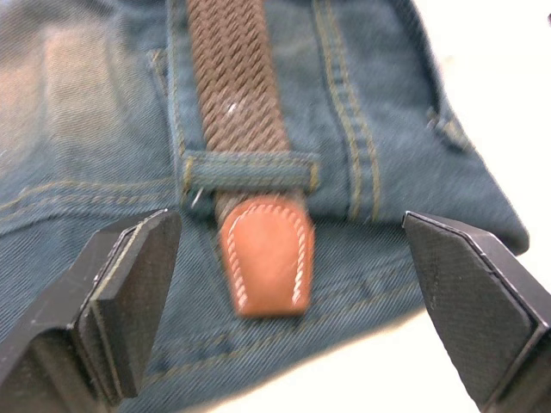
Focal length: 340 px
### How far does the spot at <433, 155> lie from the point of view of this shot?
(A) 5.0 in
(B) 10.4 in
(A)

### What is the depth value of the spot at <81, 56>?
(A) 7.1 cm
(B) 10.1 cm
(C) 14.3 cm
(C)

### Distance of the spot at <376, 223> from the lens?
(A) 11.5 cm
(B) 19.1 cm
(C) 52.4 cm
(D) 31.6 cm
(A)

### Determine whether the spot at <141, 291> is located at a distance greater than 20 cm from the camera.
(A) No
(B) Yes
(A)

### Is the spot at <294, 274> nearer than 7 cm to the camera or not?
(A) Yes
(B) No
(B)

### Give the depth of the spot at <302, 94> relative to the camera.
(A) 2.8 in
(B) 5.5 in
(B)

